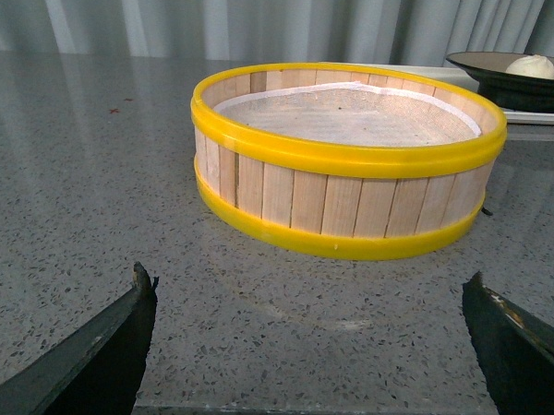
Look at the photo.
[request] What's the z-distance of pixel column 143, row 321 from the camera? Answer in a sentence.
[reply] Relative to the camera, pixel column 143, row 321 sits at a depth of 88 millimetres.
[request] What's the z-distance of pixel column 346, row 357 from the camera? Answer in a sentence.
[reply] Relative to the camera, pixel column 346, row 357 sits at a depth of 152 millimetres.
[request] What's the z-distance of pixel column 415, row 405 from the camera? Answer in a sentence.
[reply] Relative to the camera, pixel column 415, row 405 sits at a depth of 136 millimetres.
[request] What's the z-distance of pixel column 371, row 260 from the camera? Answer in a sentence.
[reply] Relative to the camera, pixel column 371, row 260 sits at a depth of 207 millimetres.
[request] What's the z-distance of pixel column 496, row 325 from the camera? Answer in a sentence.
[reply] Relative to the camera, pixel column 496, row 325 sits at a depth of 85 millimetres.
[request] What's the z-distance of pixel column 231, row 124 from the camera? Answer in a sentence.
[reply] Relative to the camera, pixel column 231, row 124 sits at a depth of 202 millimetres.
